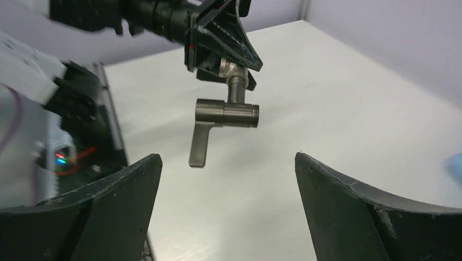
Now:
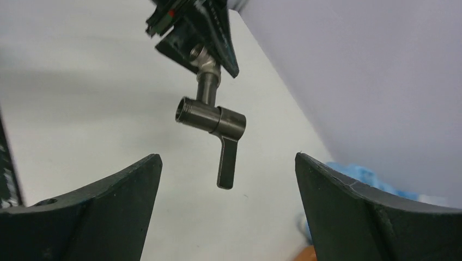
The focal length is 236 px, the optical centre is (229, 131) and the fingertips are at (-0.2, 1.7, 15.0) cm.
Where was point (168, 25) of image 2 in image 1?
[194, 56]
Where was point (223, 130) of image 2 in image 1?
[230, 120]
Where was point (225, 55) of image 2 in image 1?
[242, 56]
